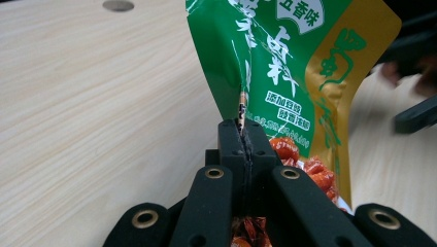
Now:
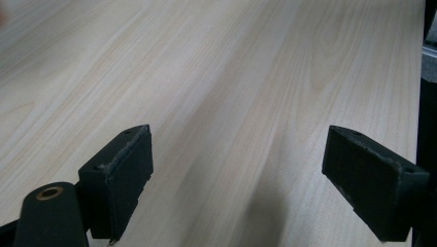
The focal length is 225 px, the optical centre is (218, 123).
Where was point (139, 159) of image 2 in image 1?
on the gripper
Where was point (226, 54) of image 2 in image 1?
hidden
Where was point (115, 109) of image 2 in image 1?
hidden
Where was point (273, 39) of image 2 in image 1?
hidden
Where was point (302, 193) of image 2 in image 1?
out of view
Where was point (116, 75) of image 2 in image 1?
hidden
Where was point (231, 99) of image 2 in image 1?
hidden
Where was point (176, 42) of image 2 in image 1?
hidden
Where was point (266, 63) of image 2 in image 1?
hidden
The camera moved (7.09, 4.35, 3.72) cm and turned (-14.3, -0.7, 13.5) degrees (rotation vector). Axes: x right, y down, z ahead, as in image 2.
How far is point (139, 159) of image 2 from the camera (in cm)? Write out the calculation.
In image 1: it moves with the camera, so can't triangulate
Estimated depth ≈ 8.2 cm
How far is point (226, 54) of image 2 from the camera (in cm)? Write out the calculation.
In image 1: hidden, so can't triangulate
Estimated depth ≈ 17.4 cm
